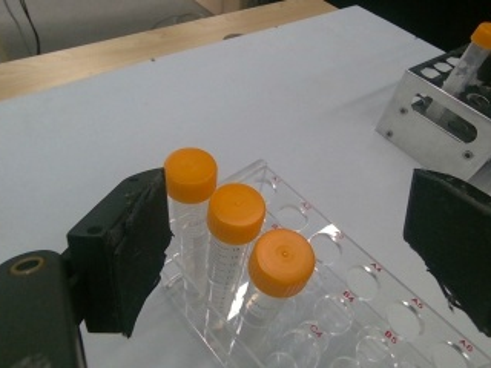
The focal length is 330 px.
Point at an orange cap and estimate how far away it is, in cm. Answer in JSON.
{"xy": [281, 261], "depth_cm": 10.7}
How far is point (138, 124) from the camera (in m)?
0.315
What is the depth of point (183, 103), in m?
0.345
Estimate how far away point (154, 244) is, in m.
0.084
